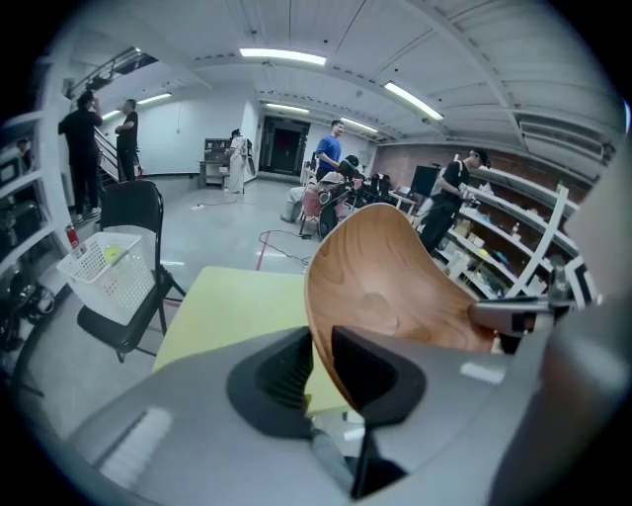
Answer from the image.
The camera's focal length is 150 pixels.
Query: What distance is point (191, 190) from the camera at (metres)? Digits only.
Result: 2.780
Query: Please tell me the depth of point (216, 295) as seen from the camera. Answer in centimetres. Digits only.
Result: 46.0
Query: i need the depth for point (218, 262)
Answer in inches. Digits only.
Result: 47.1
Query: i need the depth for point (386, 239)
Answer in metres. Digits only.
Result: 0.197
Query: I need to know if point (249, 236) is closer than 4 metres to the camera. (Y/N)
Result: Y
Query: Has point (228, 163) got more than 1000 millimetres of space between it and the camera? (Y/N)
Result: Y
